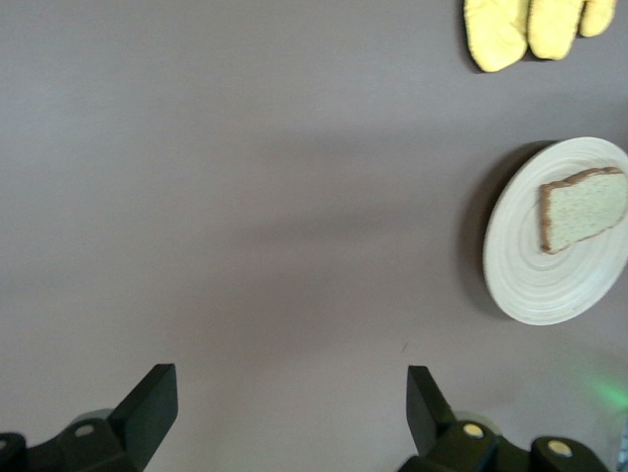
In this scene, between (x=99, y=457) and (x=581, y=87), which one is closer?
(x=99, y=457)

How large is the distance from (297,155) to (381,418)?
1.463 ft

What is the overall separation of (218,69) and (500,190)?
434 millimetres

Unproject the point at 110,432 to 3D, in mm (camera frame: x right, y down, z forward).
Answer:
(-55, 53, 105)

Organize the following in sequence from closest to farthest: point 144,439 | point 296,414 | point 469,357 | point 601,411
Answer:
1. point 144,439
2. point 296,414
3. point 469,357
4. point 601,411

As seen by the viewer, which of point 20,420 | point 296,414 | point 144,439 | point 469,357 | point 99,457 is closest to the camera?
point 99,457

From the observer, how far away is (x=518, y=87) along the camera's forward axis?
21.77 inches

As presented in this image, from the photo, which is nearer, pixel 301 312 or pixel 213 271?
pixel 213 271

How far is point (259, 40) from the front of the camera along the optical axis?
1.438ft

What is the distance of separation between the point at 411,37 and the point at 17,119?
17.69 inches

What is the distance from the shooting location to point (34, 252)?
16.76 inches

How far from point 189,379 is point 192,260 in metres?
0.167

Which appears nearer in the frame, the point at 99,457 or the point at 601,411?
the point at 99,457

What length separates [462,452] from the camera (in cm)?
9.5

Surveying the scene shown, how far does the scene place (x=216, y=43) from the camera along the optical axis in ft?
1.399

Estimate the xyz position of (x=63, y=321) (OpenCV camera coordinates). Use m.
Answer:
(-0.292, 0.100, 0.452)

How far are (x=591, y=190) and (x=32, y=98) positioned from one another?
28.82 inches

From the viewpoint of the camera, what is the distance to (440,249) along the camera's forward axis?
0.585 m

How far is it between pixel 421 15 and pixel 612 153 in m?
0.361

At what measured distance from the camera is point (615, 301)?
73.6 cm

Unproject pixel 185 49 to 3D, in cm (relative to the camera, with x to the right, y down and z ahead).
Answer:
(-13.8, -20.0, 41.9)

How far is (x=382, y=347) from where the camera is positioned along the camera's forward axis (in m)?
0.598

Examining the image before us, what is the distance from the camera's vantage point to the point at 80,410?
486mm
